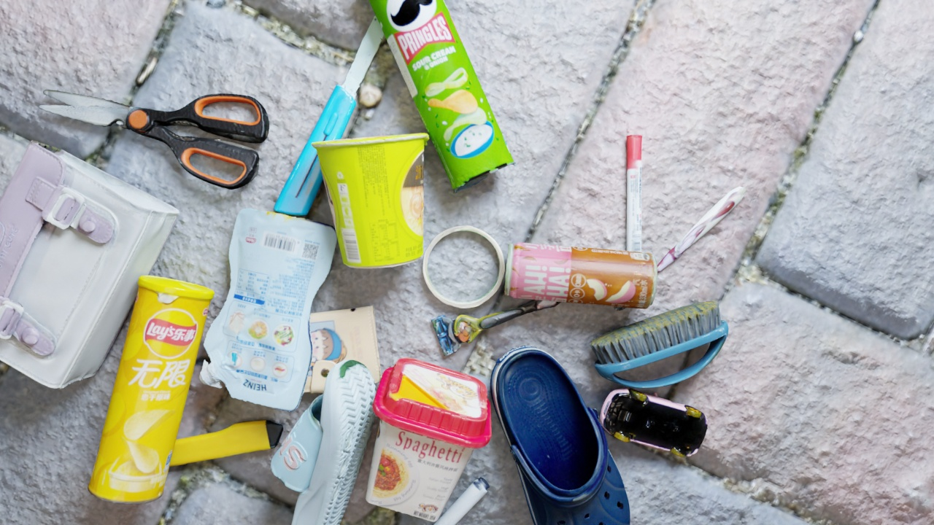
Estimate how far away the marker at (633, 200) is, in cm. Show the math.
Opposite edges: (634, 134), (633, 250)
Physical size across the view ≈ 12.2 cm
Size in pixels = √((634 − 633)² + (250 − 134)²) = 116 px
Focal length ≈ 670 px
Depth = focal length × physical size ÷ size in pixels = 670 × 12.2 ÷ 116 = 70.5 cm
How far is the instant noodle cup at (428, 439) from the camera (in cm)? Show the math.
Opposite edges: (428, 363), (428, 521)
Physical size across the view ≈ 15.8 cm
Size in pixels = 521 − 363 = 158 px
Depth = focal length × physical size ÷ size in pixels = 670 × 15.8 ÷ 158 = 67.0 cm
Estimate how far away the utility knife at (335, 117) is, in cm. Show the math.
Opposite edges: (381, 26), (286, 214)
Physical size across the view ≈ 21.6 cm
Size in pixels = √((381 − 286)² + (214 − 26)²) = 211 px
Depth = focal length × physical size ÷ size in pixels = 670 × 21.6 ÷ 211 = 68.6 cm
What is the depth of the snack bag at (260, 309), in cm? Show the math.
Opposite edges: (289, 215), (245, 401)
Physical size across the view ≈ 19.2 cm
Size in pixels = √((289 − 245)² + (401 − 215)²) = 191 px
Depth = focal length × physical size ÷ size in pixels = 670 × 19.2 ÷ 191 = 67.4 cm
